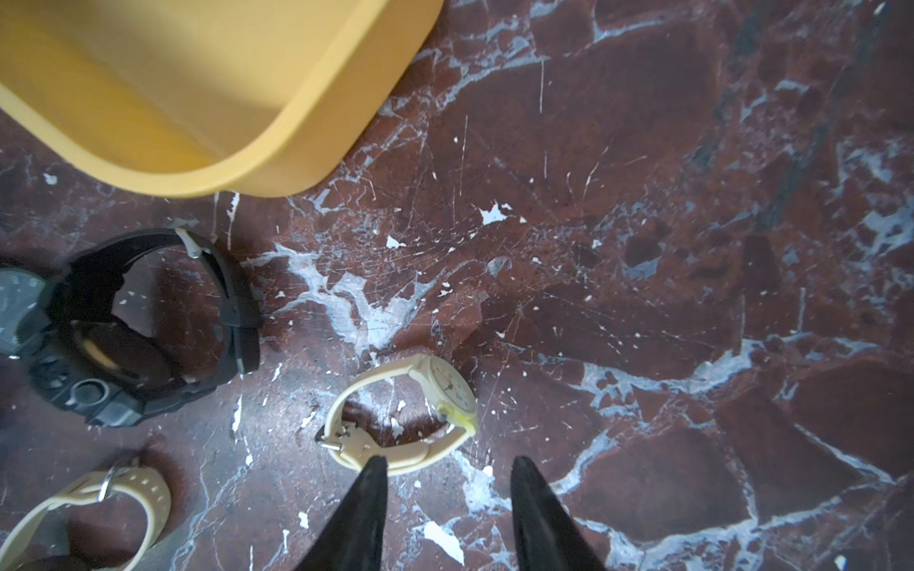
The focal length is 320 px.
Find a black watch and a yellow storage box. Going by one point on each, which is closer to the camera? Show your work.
Black watch: pixel (93, 365), depth ≈ 12.0 cm
Yellow storage box: pixel (188, 98), depth ≈ 15.1 cm
Compare the depths: 12.0 < 15.1
Answer: black watch
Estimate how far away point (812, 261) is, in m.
0.156
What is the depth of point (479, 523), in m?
0.167
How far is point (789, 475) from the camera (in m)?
0.162
